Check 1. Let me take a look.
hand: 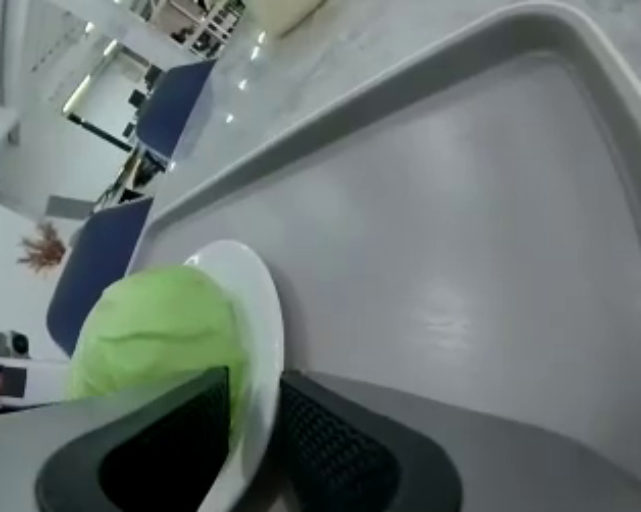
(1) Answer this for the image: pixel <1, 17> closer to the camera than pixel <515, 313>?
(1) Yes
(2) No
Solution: 2
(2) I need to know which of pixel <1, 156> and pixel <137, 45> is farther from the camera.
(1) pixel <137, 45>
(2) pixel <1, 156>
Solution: 2
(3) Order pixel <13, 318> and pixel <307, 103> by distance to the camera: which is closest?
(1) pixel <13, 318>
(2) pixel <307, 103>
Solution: 2
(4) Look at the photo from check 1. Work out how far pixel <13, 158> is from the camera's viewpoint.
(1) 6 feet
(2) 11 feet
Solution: 2
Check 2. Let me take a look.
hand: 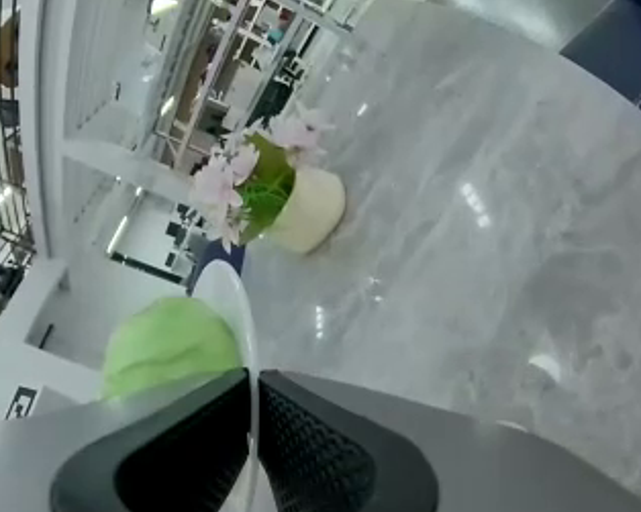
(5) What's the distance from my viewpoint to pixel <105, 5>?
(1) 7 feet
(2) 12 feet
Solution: 1
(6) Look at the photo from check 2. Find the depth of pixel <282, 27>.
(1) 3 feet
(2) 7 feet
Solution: 2
